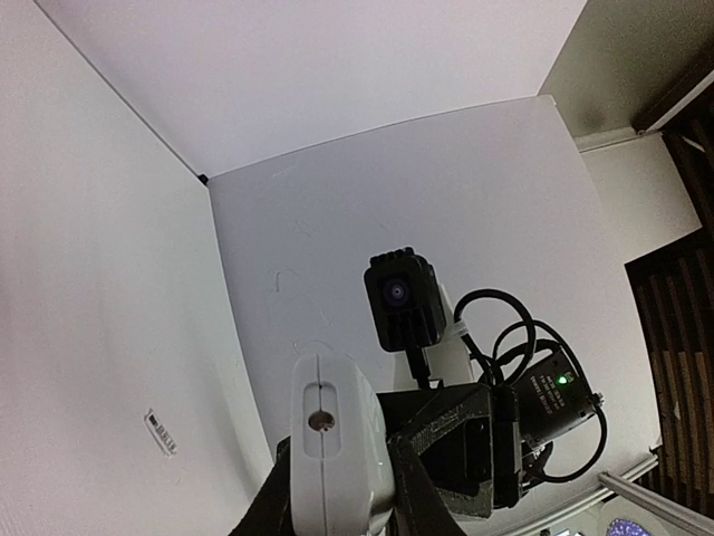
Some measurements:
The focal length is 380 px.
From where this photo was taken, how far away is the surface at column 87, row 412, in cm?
It's about 27.2 cm away.
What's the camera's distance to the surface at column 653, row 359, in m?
About 1.840 m from the camera.
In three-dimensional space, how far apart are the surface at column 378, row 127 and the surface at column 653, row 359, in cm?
231.4 cm
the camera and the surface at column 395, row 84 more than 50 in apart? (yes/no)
No.
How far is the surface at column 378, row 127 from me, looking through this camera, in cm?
It's roughly 91.0 cm from the lens.
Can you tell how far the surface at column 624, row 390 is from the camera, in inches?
It's 29.2 in away.
